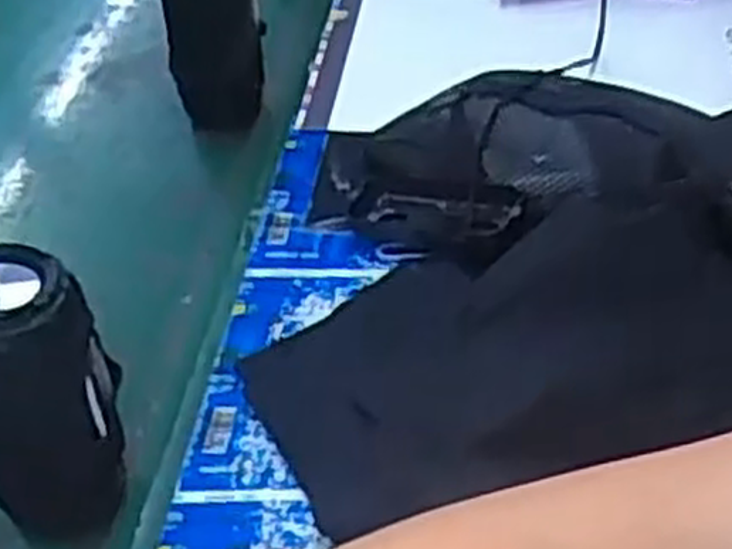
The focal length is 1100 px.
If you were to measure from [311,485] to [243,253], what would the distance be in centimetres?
20.9

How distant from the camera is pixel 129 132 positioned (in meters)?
0.859

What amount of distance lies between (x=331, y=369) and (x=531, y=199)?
17.6 centimetres

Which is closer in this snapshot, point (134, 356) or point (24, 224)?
point (134, 356)

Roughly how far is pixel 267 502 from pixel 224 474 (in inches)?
1.28

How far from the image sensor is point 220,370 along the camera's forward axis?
645mm

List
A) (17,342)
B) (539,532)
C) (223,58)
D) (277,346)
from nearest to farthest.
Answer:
(539,532) → (17,342) → (277,346) → (223,58)

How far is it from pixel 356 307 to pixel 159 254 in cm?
17.5

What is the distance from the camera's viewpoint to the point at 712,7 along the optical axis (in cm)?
87.3

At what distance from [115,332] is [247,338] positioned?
0.081 meters

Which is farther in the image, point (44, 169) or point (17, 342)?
point (44, 169)

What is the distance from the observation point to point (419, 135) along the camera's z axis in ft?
2.496

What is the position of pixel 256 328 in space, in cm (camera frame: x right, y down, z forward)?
(-6.4, 3.2, 67.0)

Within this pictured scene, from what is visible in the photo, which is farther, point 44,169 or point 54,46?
point 54,46

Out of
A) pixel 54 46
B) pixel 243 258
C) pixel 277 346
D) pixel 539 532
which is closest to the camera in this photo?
pixel 539 532

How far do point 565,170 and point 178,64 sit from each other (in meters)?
0.311

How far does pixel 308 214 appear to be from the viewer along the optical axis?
29.27 inches

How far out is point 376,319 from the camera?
0.627 m

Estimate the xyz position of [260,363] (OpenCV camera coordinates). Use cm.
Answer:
(-5.9, 5.1, 64.0)

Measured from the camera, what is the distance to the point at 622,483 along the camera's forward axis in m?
0.327

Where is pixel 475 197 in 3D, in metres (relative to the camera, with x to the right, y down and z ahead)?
(0.069, -0.048, 0.692)

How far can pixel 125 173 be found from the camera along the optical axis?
33.18 inches

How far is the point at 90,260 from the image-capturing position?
75.3 centimetres
